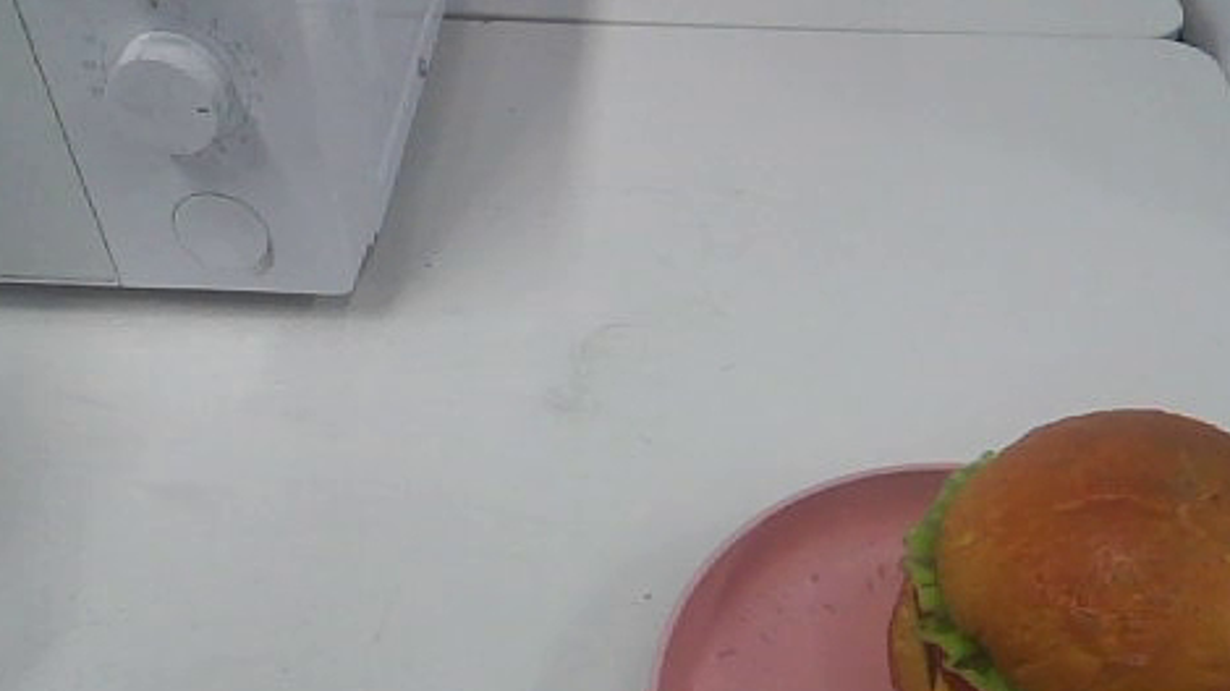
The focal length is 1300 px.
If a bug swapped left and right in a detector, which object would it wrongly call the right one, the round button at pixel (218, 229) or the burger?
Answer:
the round button
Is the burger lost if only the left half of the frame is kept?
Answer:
yes
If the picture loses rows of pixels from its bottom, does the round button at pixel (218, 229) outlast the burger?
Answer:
yes
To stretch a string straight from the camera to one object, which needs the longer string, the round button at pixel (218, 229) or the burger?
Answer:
the round button
